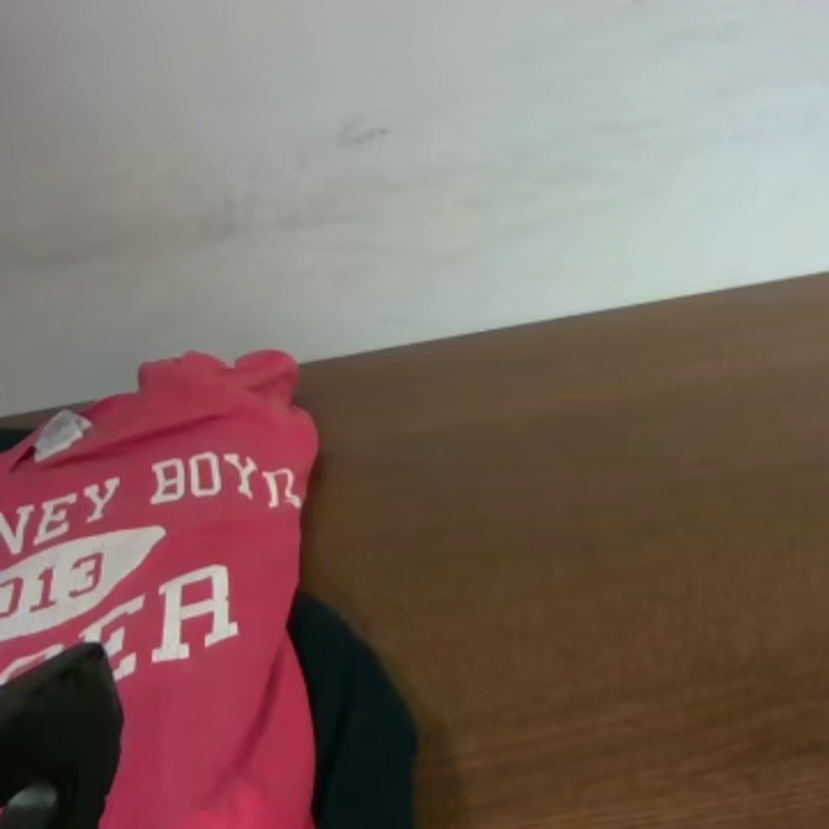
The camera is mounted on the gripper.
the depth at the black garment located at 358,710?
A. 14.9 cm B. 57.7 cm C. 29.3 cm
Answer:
C. 29.3 cm
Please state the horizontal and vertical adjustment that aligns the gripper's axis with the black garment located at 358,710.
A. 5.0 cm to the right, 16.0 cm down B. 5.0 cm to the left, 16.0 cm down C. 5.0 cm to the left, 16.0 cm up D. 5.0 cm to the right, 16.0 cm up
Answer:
B. 5.0 cm to the left, 16.0 cm down
